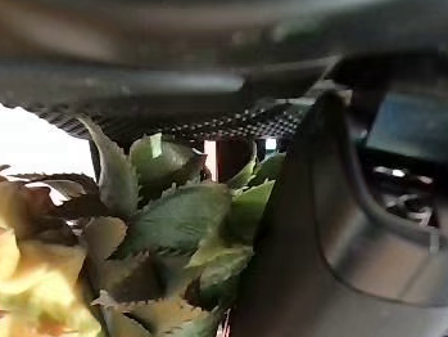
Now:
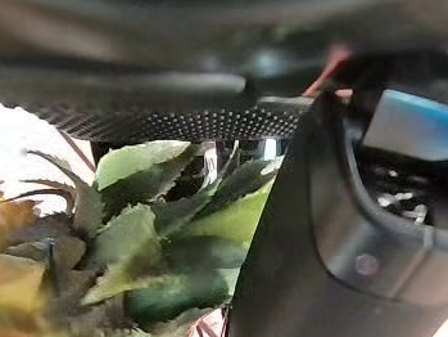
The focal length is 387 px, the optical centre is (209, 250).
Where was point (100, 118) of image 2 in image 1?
on the gripper
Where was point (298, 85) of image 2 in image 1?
on the gripper
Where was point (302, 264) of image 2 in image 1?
on the gripper
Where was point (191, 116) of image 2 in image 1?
on the gripper
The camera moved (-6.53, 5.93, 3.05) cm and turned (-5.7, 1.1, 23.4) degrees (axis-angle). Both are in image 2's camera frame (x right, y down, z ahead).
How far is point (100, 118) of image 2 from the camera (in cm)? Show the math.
In image 1: it moves with the camera, so can't triangulate
Estimated depth ≈ 7.4 cm
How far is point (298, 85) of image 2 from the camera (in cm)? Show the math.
In image 1: it moves with the camera, so can't triangulate
Estimated depth ≈ 5.6 cm
